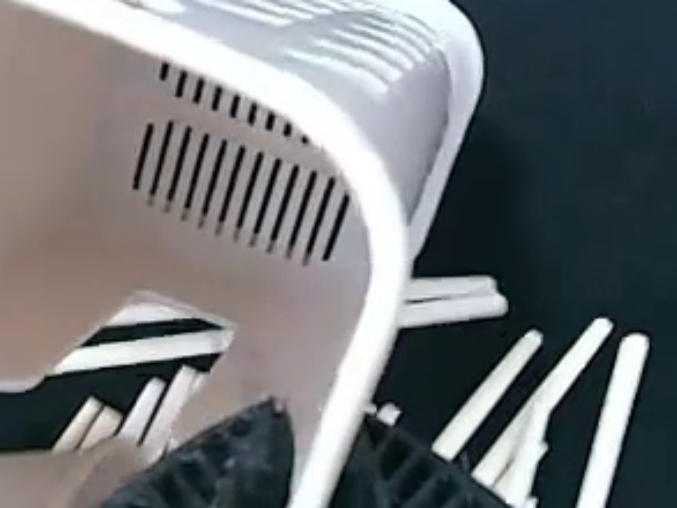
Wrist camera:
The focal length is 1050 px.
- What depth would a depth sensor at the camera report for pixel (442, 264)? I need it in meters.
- About 0.255 m from the camera.
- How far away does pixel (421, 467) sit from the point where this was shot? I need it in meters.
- Roughly 0.120 m.
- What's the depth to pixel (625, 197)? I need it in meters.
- Roughly 0.255 m.
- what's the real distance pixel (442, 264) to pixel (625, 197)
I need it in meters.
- Approximately 0.048 m.
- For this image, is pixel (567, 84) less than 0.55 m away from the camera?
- yes
